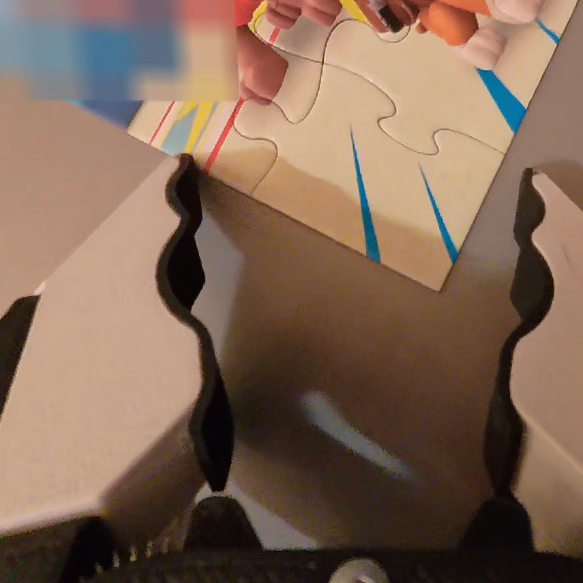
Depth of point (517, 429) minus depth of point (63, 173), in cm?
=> -8.3 centimetres
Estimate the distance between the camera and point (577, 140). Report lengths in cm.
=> 14.5 centimetres
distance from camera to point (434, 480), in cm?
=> 14.2 centimetres
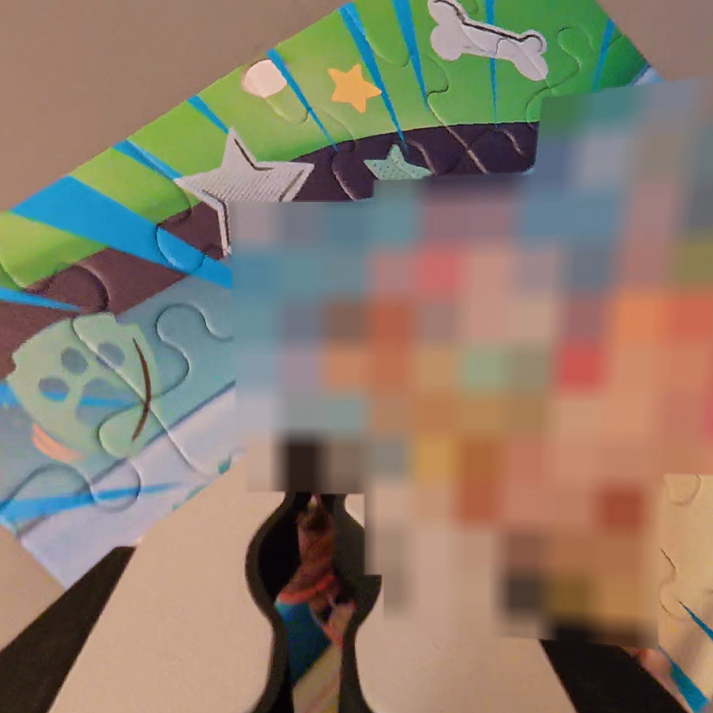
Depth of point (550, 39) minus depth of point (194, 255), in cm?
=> 7.4 centimetres
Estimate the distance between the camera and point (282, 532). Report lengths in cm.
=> 9.9 centimetres
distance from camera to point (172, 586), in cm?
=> 8.2 centimetres
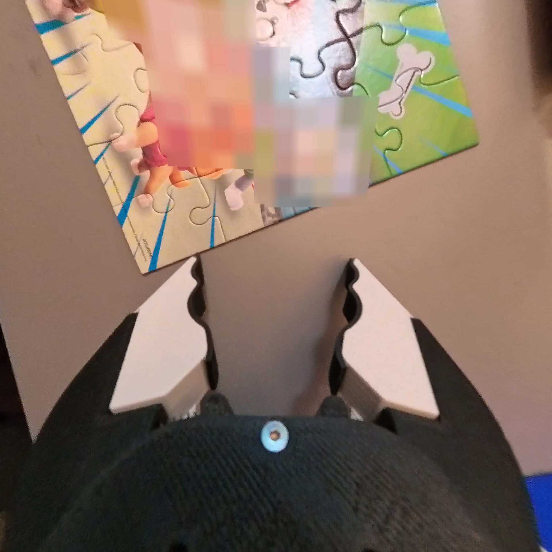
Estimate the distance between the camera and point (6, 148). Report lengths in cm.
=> 14.6 centimetres
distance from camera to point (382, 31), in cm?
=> 14.3 centimetres
